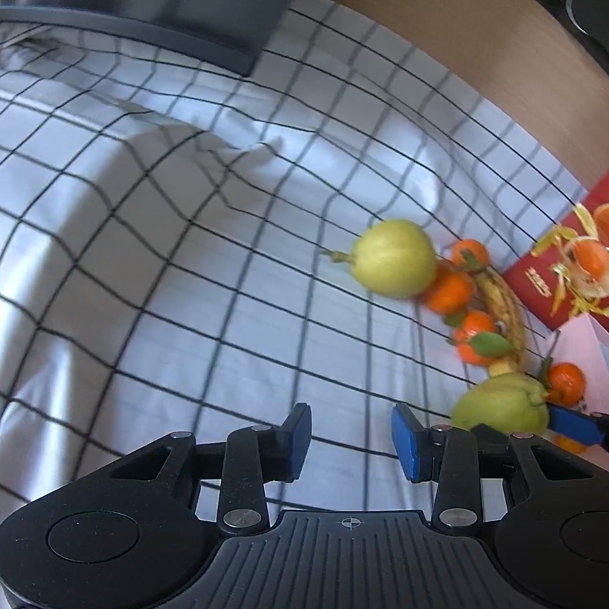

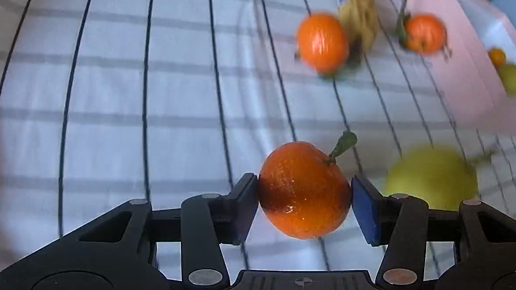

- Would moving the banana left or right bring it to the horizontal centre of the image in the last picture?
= left
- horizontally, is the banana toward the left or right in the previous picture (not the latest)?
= right
